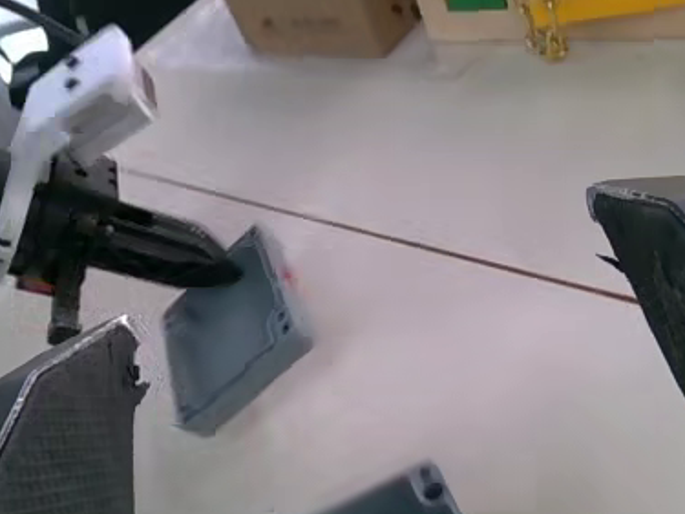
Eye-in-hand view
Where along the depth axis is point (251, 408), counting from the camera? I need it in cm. 30.5
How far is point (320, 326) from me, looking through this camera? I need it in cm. 33.1
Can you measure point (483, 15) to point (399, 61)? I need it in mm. 64
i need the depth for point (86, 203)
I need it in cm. 31.0
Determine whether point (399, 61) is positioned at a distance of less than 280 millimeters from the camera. no
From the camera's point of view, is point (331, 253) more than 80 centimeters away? no
